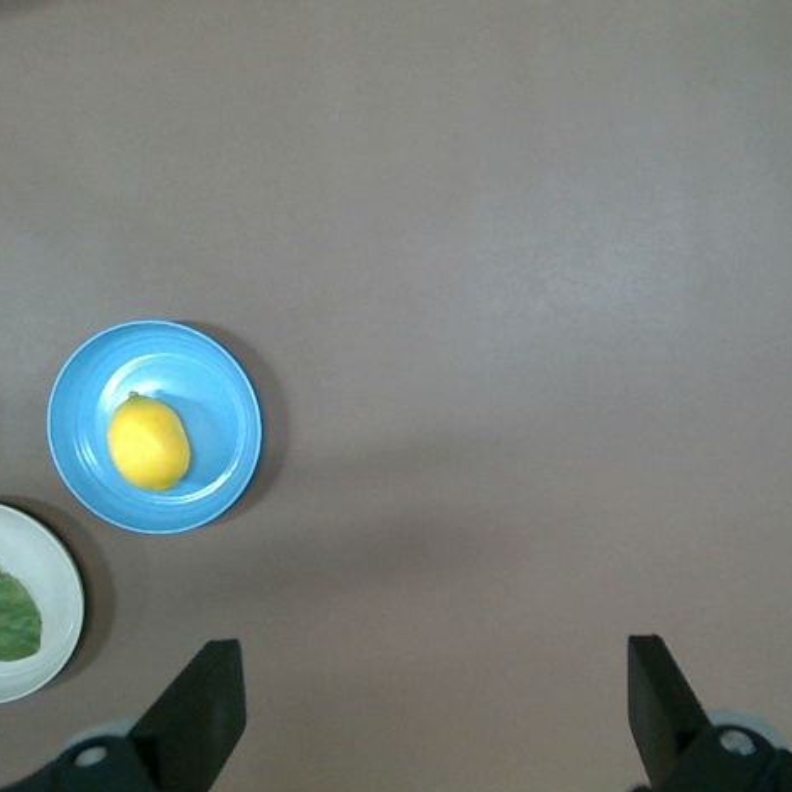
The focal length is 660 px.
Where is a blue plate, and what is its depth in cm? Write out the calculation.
Pixel: (166, 362)
Edge pixels: (48, 427), (260, 427)
Size in pixels = 260 − 48 = 212 px
Actual size ≈ 19.7 cm
Distance = focal length × actual size / size in pixels = 660 × 19.7 / 212 = 61.3 cm
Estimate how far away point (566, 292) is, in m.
0.61
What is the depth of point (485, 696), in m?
0.64
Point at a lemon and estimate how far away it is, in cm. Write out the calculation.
Pixel: (147, 439)
Edge pixels: (116, 411), (181, 477)
Size in pixels = √((181 − 116)² + (477 − 411)²) = 93 px
Actual size ≈ 7.9 cm
Distance = focal length × actual size / size in pixels = 660 × 7.9 / 93 = 56.1 cm
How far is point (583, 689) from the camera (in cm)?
64.3
